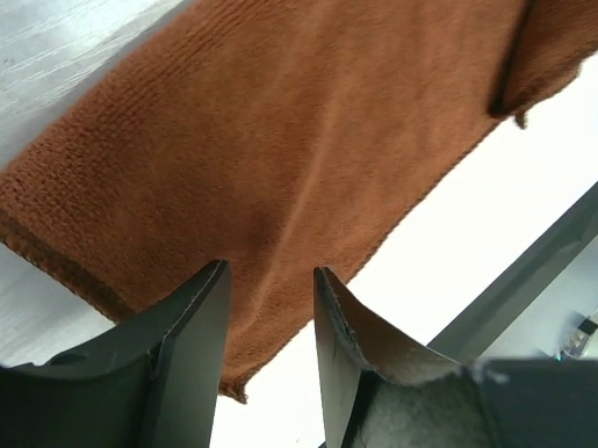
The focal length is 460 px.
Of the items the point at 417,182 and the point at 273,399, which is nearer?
the point at 417,182

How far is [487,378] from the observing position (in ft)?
0.11

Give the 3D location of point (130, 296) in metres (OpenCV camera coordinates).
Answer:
(-0.051, 0.022, 0.137)

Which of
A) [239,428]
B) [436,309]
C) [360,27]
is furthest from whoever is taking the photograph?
[436,309]

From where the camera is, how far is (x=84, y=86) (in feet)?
0.35

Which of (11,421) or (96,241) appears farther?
(96,241)

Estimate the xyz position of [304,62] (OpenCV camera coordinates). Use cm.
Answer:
(0.2, -4.9, 13.7)

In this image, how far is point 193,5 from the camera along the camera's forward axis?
109 millimetres

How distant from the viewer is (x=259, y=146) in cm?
14.3

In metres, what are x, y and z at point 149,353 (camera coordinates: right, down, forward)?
(-0.025, 0.021, 0.075)

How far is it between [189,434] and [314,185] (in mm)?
99

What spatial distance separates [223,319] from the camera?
0.456 feet

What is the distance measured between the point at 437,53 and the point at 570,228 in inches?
14.90

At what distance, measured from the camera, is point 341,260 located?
0.21m

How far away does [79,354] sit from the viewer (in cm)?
7.4

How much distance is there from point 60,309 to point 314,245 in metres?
0.10

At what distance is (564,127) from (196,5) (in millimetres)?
299

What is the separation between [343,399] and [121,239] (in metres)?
0.08

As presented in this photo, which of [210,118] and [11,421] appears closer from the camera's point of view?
[11,421]

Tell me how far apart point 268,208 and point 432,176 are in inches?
3.94

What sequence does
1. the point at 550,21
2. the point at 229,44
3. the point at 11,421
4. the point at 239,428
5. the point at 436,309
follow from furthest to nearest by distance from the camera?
the point at 436,309 > the point at 239,428 > the point at 550,21 > the point at 229,44 > the point at 11,421

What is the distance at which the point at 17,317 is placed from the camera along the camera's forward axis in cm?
12.6

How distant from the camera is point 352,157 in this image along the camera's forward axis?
0.18 meters
